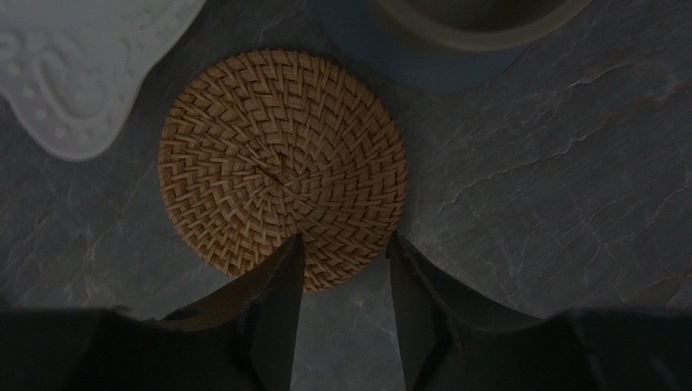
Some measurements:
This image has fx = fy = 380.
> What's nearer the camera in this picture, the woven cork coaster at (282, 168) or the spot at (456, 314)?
the spot at (456, 314)
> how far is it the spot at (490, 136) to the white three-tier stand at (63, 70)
approximately 0.160 m
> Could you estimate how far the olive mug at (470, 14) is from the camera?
approximately 0.137 m
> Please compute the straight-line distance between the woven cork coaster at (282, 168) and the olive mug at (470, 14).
approximately 0.090 m
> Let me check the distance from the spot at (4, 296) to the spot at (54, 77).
approximately 0.107 m
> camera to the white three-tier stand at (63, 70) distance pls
approximately 0.133 m
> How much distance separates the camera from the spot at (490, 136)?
approximately 0.149 m
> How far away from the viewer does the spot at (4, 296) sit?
approximately 0.169 m
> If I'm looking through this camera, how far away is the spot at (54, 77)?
approximately 0.133 m
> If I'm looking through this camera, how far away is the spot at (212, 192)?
approximately 0.149 m
